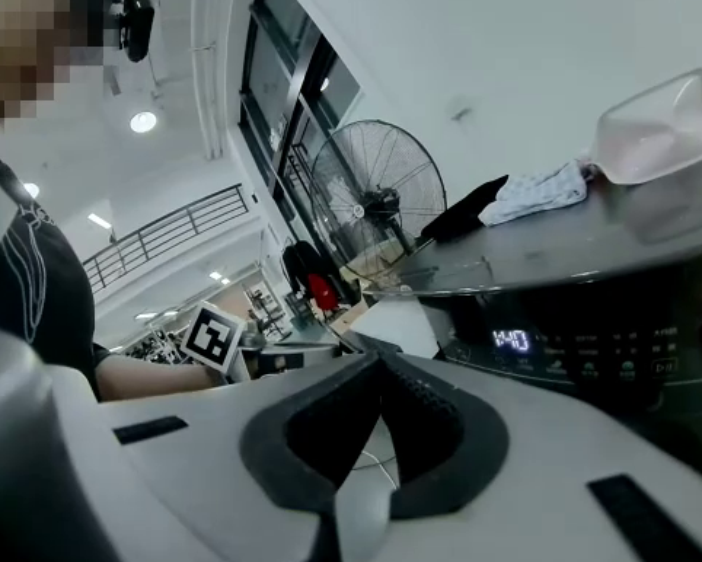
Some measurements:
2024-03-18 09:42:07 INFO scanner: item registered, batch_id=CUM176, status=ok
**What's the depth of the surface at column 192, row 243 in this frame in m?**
4.51 m

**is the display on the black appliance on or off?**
it's on

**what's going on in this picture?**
a tilted view past a gripper's dark jaws shows a black appliance with a cloth and a clear plastic container on top, a large fan by the wall, and a person in a dark shirt on the left inside a big white room with a railing.

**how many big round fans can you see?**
there's one big round fan.

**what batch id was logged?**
the batch id is CUM176.

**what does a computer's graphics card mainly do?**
renders images for the screen

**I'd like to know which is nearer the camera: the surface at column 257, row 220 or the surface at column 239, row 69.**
the surface at column 239, row 69

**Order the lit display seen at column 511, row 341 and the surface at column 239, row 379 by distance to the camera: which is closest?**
the lit display seen at column 511, row 341

